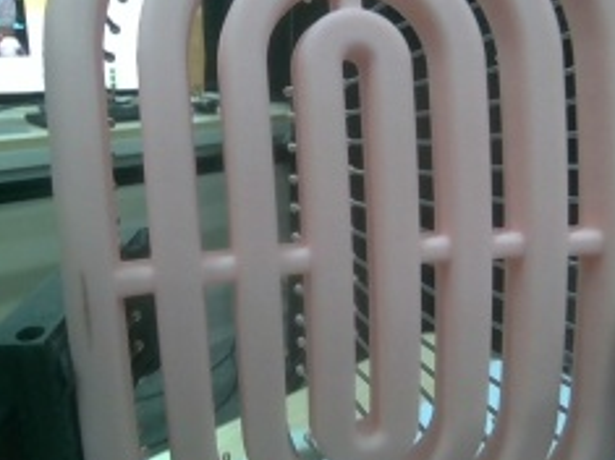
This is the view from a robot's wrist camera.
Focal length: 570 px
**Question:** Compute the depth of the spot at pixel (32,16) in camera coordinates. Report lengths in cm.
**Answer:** about 145.0 cm

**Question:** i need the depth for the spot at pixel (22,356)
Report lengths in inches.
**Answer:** about 2.6 in

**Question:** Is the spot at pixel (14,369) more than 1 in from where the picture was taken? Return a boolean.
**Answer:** true

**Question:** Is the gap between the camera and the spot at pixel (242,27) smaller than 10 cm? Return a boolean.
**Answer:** true

